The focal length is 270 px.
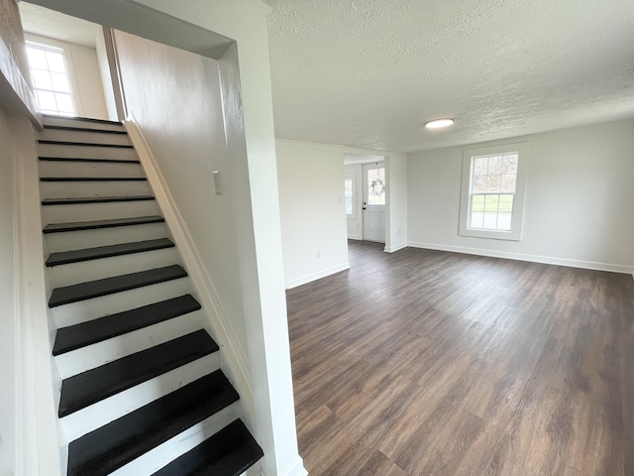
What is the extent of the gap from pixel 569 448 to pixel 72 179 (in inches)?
139

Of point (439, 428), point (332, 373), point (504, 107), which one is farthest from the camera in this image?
point (504, 107)

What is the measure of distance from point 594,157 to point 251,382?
5331mm

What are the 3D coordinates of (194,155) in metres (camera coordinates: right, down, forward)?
(-0.72, -0.49, 1.60)

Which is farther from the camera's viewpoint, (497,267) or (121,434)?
(497,267)

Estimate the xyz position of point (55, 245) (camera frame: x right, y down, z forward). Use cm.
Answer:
(-162, 5, 168)

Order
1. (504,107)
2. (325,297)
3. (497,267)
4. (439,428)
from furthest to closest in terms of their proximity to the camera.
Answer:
(497,267) > (325,297) > (504,107) > (439,428)

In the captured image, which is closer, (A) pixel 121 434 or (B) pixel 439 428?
(A) pixel 121 434

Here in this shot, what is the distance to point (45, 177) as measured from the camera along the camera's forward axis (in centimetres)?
193

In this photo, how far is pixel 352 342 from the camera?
8.18ft

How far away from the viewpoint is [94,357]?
1326mm

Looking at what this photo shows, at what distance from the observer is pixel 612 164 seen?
12.3 ft

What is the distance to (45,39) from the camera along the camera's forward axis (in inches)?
165

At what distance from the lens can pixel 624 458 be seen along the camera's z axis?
138 cm

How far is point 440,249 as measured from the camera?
5.77 metres

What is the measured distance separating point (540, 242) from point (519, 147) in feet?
5.32

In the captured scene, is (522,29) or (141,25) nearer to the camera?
(141,25)

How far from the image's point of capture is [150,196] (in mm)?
2174

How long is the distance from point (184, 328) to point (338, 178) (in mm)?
3447

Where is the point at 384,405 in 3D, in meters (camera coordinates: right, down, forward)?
(0.45, 1.10, 1.78)

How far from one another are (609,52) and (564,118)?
2.18 metres

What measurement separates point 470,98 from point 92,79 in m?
5.86

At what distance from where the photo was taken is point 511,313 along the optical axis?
2.90 meters
